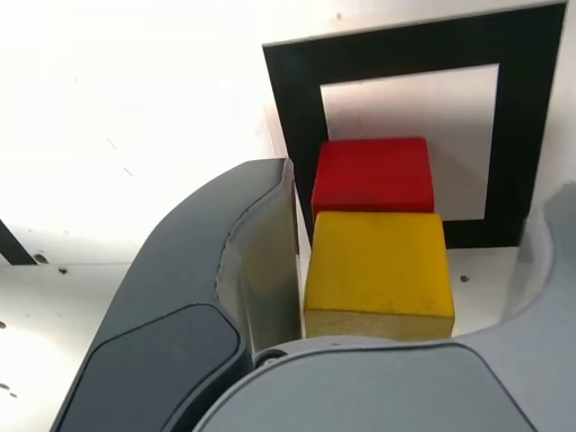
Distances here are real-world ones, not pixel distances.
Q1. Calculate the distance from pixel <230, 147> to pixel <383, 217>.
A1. Roughly 7.7 centimetres.

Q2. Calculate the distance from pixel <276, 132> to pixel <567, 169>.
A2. Roughly 11.4 centimetres.

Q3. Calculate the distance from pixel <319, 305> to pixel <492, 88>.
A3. Roughly 9.8 centimetres.

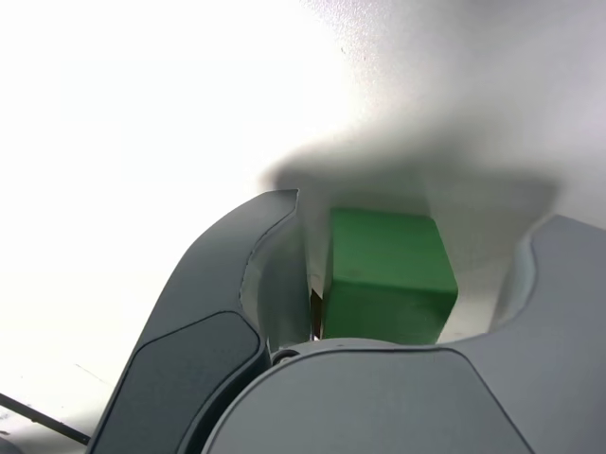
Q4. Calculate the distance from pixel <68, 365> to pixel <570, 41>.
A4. Roughly 30.4 centimetres.

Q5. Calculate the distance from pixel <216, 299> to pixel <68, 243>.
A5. Roughly 12.9 centimetres.

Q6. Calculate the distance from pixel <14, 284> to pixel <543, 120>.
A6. Roughly 25.0 centimetres.

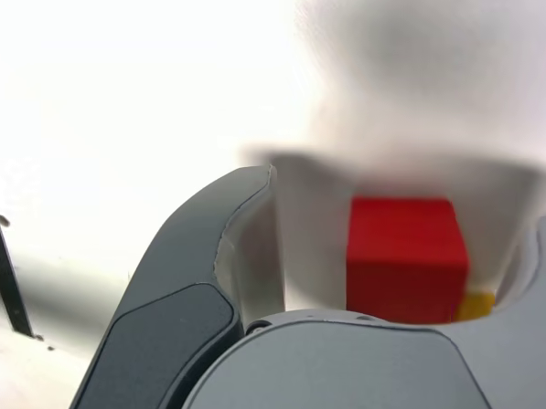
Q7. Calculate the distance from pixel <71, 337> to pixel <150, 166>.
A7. Roughly 20.3 centimetres.

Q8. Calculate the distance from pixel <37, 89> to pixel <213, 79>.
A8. Roughly 8.8 centimetres.

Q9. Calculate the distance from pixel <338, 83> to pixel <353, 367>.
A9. Roughly 10.4 centimetres.

